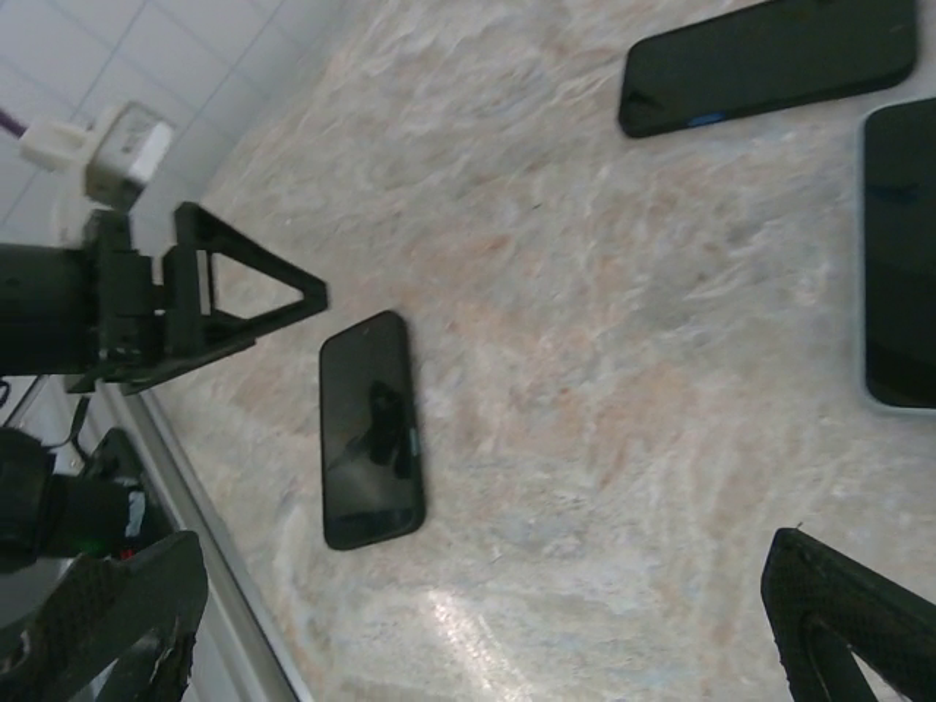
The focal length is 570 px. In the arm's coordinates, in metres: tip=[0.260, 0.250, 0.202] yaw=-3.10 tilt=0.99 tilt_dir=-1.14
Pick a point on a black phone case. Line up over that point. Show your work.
Black phone case: at (417, 522)
Where the gripper would land: (709, 594)
Gap right in the picture ≈ -0.152 m
Gap up in the picture ≈ 0.040 m
Picture right, in the arm's axes = (cos(yaw), sin(yaw)) = (cos(-3.10), sin(-3.10)) = (-0.999, -0.042)
Picture up, in the arm's axes = (-sin(yaw), cos(yaw)) = (0.042, -0.999)
Move = gap right × picture right + gap up × picture up = -0.152 × (-0.999, -0.042) + 0.040 × (0.042, -0.999) = (0.154, -0.034) m
Goal = tip + move = (0.260, 0.250) + (0.154, -0.034) = (0.414, 0.216) m
Distance to move = √(0.154² + (-0.034)²) = 0.158 m
Lined up before the move (within 0.02 m)? 0.158 ≥ 0.02, so no
